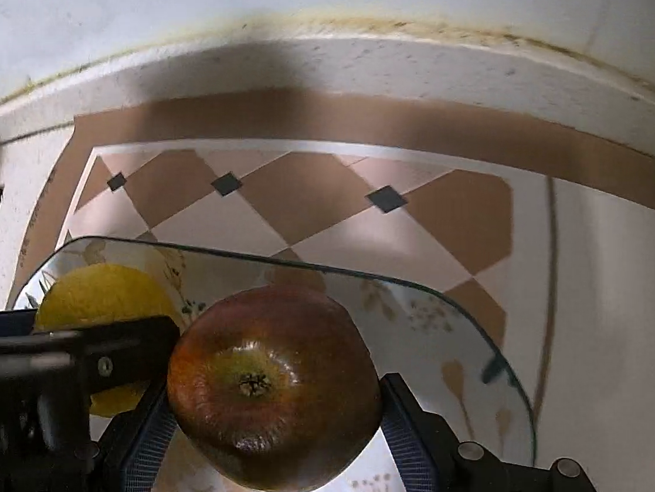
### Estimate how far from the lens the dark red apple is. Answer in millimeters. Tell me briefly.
Roughly 85 millimetres from the viewpoint.

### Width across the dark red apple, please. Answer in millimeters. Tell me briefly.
Maybe 56 millimetres.

